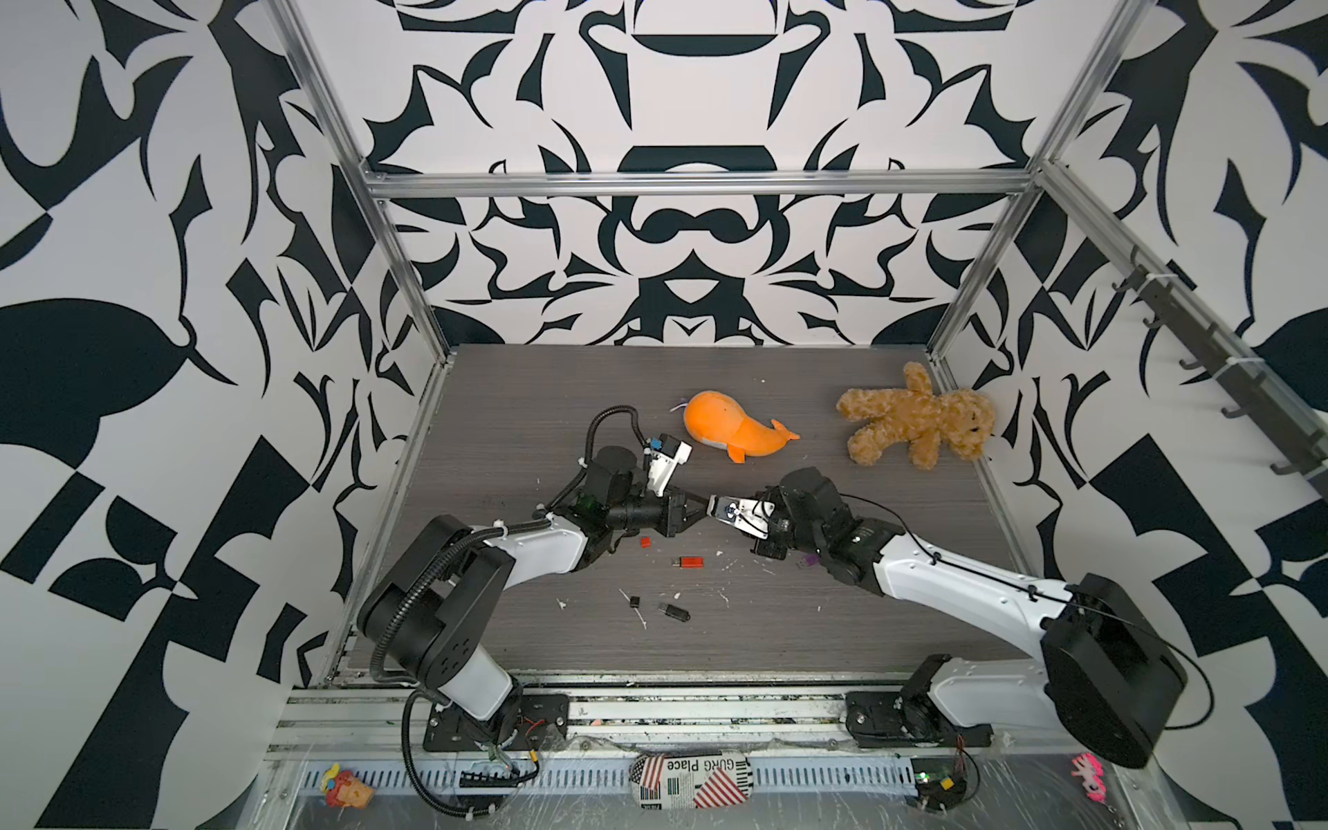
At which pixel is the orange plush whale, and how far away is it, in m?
(715, 417), 1.021 m
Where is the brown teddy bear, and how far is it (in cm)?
(927, 420), 101.7 cm
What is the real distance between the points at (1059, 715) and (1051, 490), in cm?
58.2
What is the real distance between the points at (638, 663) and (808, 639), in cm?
27.1
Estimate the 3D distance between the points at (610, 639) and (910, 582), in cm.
48.1
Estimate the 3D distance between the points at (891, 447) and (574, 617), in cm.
67.1
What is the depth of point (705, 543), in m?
0.93
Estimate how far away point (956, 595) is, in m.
0.52
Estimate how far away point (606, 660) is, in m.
0.81
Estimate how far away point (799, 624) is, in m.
0.85
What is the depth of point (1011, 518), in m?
1.02
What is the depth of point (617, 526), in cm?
75.4
